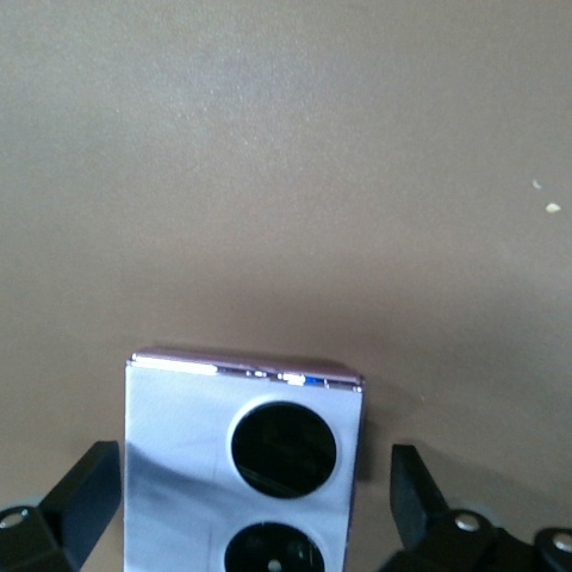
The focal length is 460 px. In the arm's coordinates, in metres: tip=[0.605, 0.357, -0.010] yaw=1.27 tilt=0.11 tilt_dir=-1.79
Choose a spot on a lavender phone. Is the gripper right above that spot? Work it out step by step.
Lavender phone: at (243, 465)
Going straight down, the gripper lands at: (259, 455)
Error right in the picture ≈ -0.001 m
Error up in the picture ≈ 0.008 m (measured in the arm's xy plane; from this camera angle, the point appears below the landing spot)
Picture right, in the arm's axes = (cos(yaw), sin(yaw)) = (cos(1.27), sin(1.27)) = (0.296, 0.955)
Picture up, in the arm's axes = (-sin(yaw), cos(yaw)) = (-0.955, 0.296)
Move = error right × picture right + error up × picture up = -0.001 × (0.296, 0.955) + 0.008 × (-0.955, 0.296) = (-0.008, 0.001) m
Target = tip + move = (0.605, 0.357) + (-0.008, 0.001) = (0.597, 0.358) m
Distance to move = √((-0.008)² + 0.001²) = 0.008 m
Lined up (within 0.02 m)? 0.008 < 0.02, so yes
